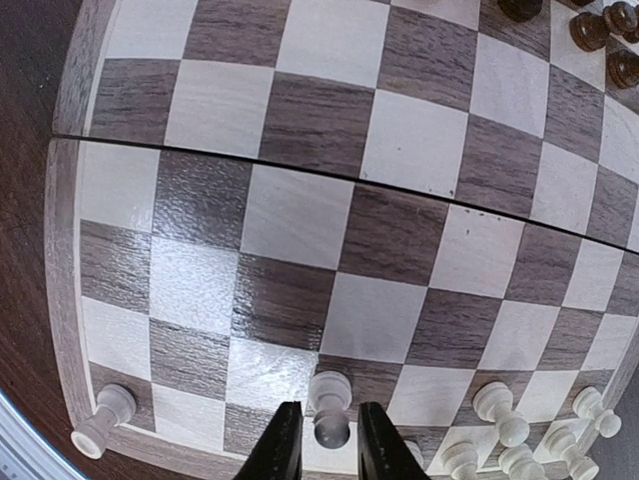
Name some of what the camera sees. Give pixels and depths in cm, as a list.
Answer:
- board [319, 130]: 9.6 cm

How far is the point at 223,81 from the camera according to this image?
0.302 feet

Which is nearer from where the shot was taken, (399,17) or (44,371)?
(399,17)

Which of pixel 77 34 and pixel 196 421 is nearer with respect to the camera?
pixel 77 34

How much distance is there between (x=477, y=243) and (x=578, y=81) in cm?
7.6

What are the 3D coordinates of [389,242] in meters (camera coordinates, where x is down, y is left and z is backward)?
(0.002, -0.020, -0.103)

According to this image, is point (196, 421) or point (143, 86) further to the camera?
point (196, 421)

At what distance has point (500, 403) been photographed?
0.349ft

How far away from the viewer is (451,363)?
0.11 m

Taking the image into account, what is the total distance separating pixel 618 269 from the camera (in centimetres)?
10.8

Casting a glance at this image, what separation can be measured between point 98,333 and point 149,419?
0.04 metres

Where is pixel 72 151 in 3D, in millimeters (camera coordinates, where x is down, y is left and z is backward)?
(-30, 88, -94)

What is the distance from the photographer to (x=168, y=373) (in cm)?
11.2

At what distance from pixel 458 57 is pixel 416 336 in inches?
3.69

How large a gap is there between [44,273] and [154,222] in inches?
3.63

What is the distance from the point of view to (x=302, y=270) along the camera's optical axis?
0.10 m

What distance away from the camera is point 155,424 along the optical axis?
117 millimetres

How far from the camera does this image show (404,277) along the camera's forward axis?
106 millimetres
